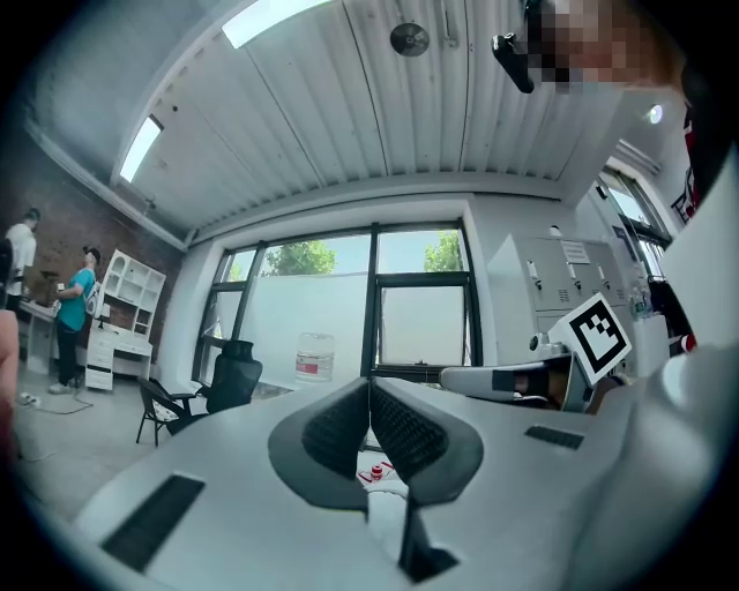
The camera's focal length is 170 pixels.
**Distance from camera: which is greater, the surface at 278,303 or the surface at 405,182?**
The surface at 278,303.

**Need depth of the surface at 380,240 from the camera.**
2.04 m.

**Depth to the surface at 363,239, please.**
2.11 m.

